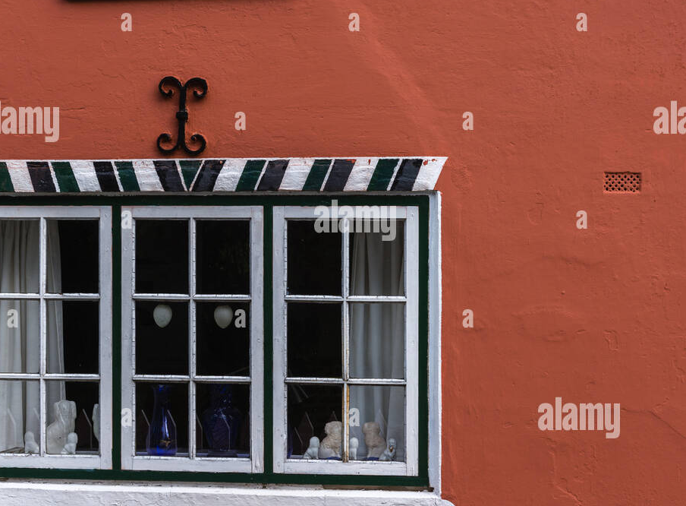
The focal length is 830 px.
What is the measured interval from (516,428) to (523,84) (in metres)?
1.67

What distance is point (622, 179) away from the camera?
400 cm

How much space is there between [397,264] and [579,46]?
1385 millimetres

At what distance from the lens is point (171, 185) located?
13.7 ft

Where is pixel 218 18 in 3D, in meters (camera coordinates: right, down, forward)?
(-0.62, -1.17, 4.19)

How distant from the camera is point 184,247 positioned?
4.27 meters

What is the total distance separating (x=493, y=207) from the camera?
159 inches

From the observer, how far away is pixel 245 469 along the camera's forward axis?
13.8ft

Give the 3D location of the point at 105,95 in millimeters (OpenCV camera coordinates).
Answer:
(-1196, -795, 4216)

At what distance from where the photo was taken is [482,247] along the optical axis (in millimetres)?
4049

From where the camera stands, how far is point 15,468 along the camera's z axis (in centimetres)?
430

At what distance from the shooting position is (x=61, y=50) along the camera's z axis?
4.24 m

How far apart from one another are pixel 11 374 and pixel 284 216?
166 cm

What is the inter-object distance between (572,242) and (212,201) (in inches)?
70.7

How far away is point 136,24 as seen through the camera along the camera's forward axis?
166 inches

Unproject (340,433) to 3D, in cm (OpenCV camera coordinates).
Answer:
(-1, 91, 421)

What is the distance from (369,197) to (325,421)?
3.78ft

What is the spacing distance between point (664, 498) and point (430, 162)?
196 cm
